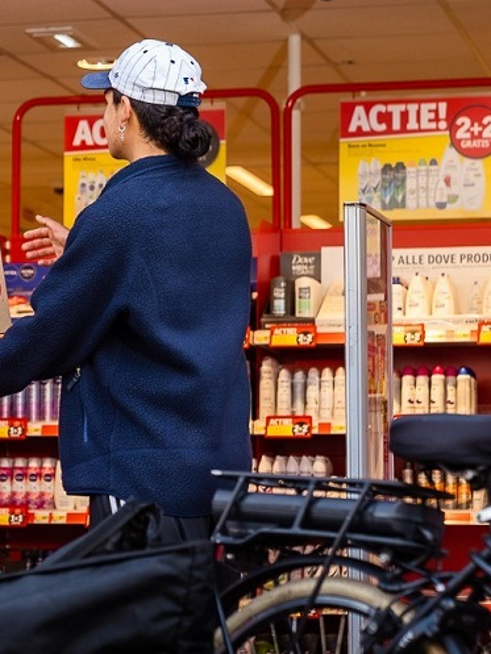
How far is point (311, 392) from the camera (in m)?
6.914
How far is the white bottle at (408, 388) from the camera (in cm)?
700.0
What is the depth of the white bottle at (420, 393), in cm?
697.7
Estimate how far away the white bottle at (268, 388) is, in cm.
697.3
